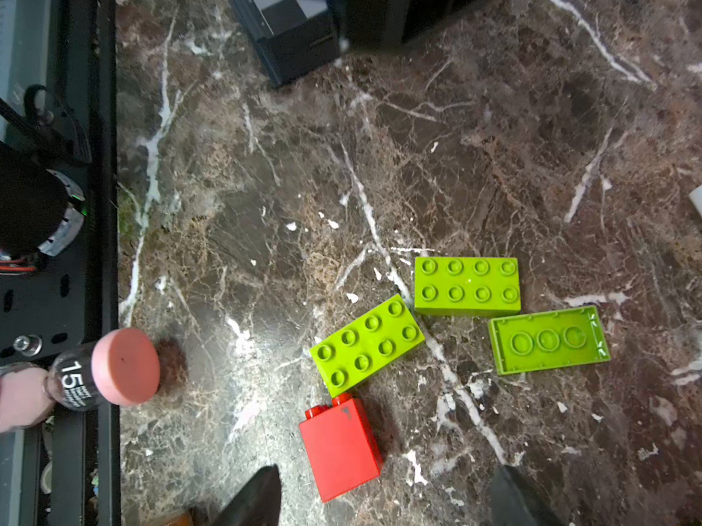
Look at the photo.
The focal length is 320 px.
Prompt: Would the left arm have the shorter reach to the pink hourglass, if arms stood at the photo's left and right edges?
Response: yes

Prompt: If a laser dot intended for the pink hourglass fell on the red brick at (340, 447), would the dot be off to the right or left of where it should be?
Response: right

